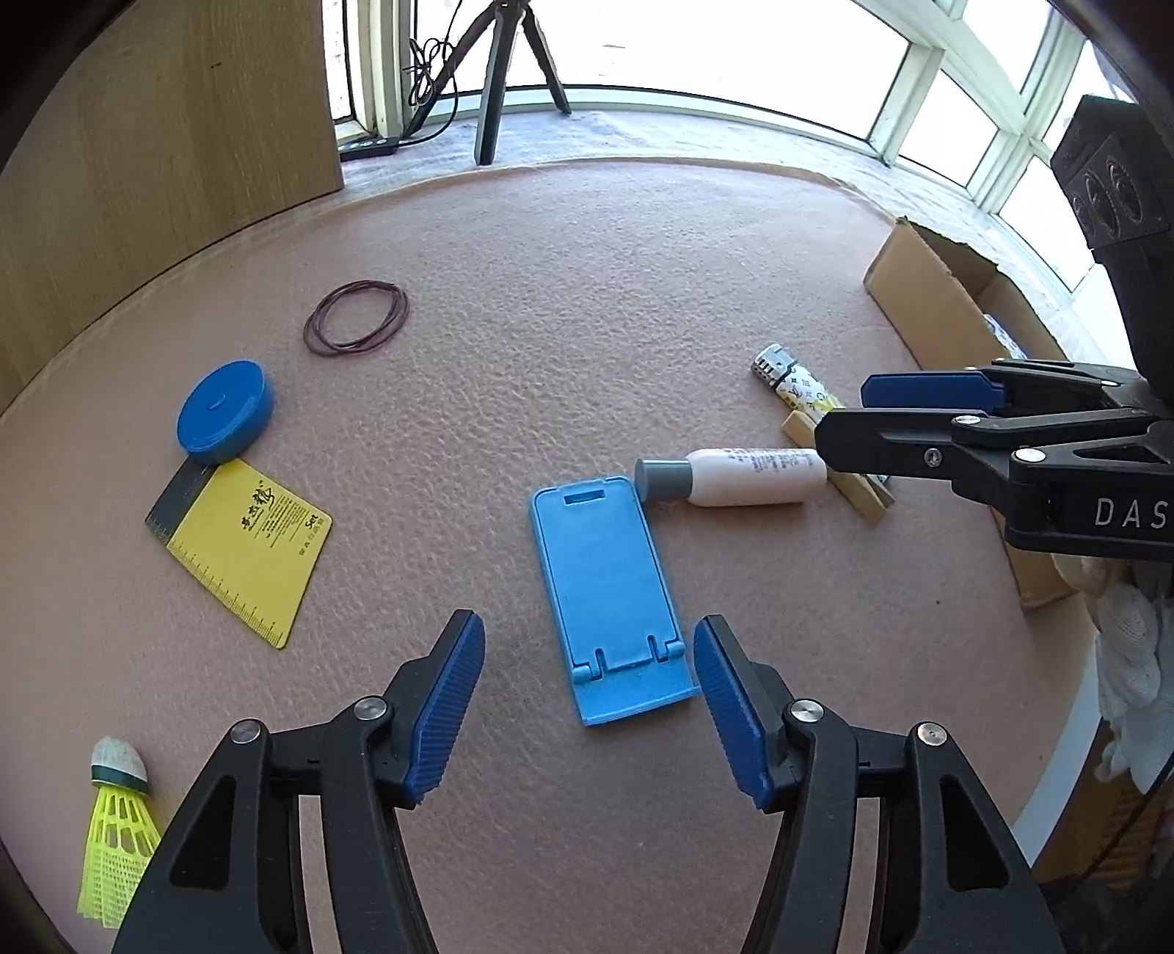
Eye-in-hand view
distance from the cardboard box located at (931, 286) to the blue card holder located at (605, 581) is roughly 26.6 cm
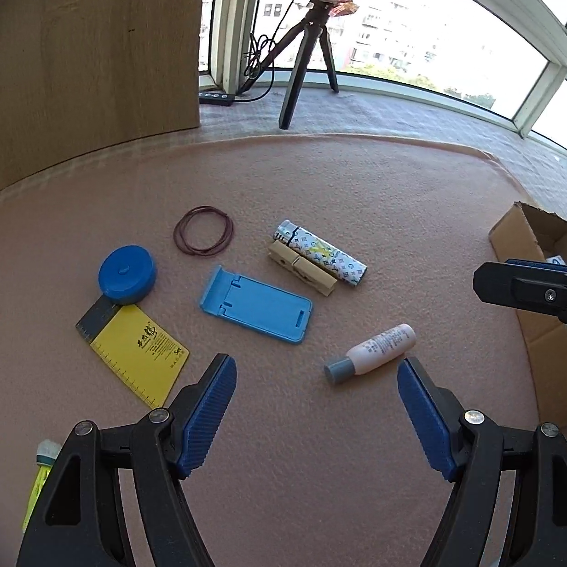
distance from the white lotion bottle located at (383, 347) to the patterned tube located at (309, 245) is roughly 10.1 cm
